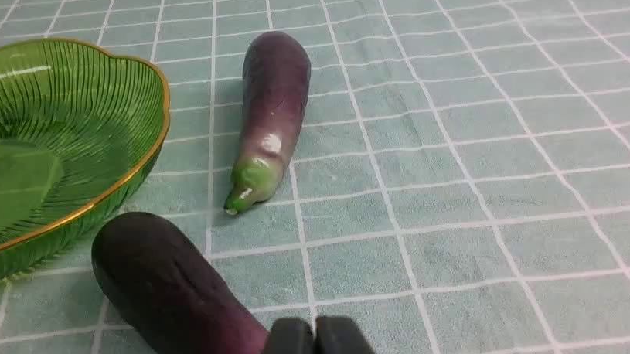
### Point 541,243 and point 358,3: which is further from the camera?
point 358,3

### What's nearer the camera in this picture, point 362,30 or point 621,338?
point 621,338

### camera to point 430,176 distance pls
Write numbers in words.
forty centimetres

